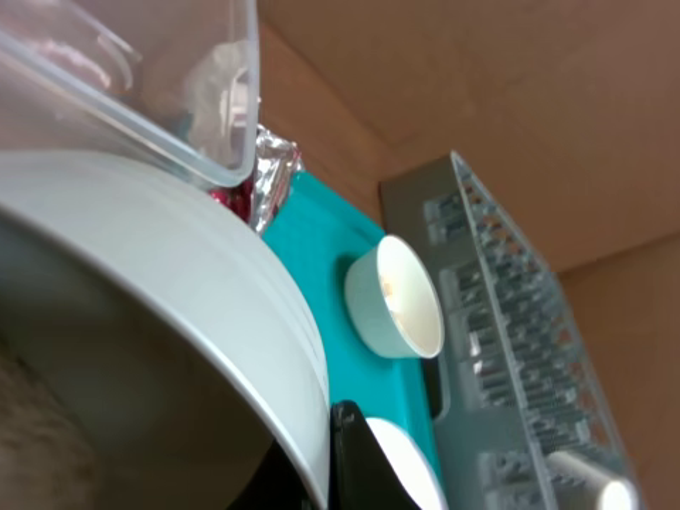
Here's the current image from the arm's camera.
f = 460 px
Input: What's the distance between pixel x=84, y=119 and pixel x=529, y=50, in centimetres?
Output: 60cm.
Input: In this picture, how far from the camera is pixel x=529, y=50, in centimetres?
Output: 61cm.
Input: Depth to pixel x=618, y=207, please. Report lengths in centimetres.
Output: 94cm.
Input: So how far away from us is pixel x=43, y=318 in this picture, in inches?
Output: 5in.
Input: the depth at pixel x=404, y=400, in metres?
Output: 0.44m.
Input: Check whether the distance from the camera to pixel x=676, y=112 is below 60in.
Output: Yes.
